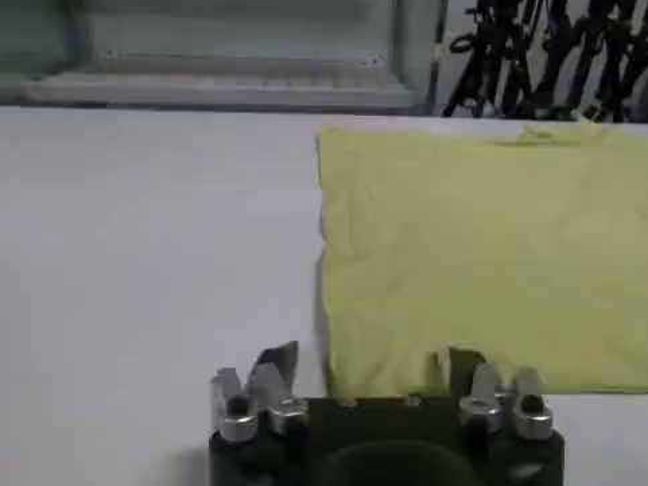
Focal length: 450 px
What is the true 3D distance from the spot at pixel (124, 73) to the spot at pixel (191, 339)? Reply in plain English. Taking depth into account, the spot at pixel (124, 73) and the spot at pixel (191, 339) are 113.3 cm apart.
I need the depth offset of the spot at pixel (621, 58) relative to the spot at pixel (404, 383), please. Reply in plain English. Measured from the camera, the spot at pixel (621, 58) sits behind the spot at pixel (404, 383) by 106.4 cm.
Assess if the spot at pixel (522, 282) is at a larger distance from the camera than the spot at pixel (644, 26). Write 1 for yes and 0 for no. 0
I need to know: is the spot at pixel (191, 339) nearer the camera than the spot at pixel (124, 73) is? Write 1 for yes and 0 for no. 1
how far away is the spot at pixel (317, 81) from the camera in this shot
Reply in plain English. The camera is separated from the spot at pixel (317, 81) by 114.9 cm.
